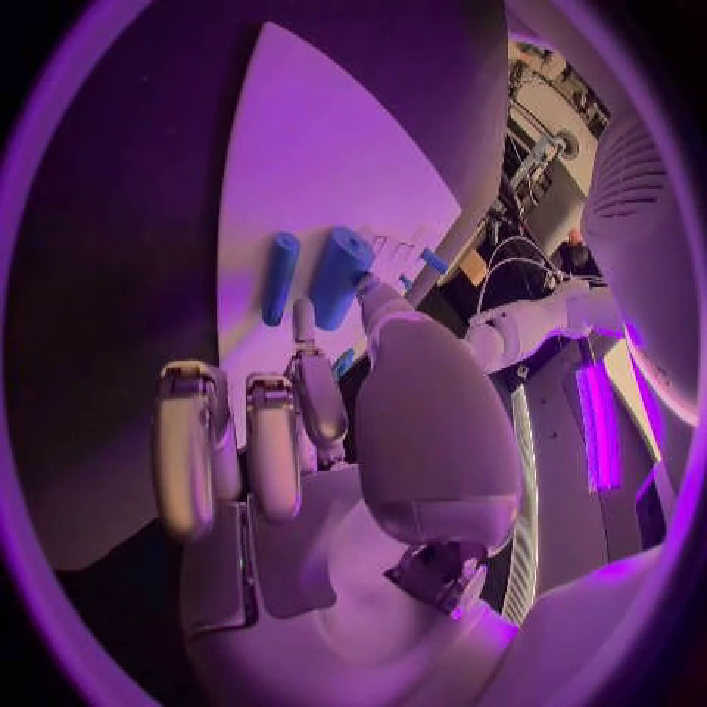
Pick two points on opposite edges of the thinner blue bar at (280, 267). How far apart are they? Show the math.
Actual span ≈ 4.7 cm
Endpoints: (267, 324), (288, 234)
Span in pixels = √((288 − 267)² + (324 − 234)²) = 92 px
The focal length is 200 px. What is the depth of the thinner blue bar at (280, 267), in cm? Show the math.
Distance from the camera = focal length × actual span / span in pixels = 200 × 4.7 / 92 = 10.2 cm
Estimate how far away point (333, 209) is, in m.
0.11
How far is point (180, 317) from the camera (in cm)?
8.4
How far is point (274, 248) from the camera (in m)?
0.09
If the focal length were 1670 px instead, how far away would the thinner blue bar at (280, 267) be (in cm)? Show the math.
Distance from the camera = focal length × actual span / span in pixels = 1670 × 4.7 / 92 = 85.3 cm
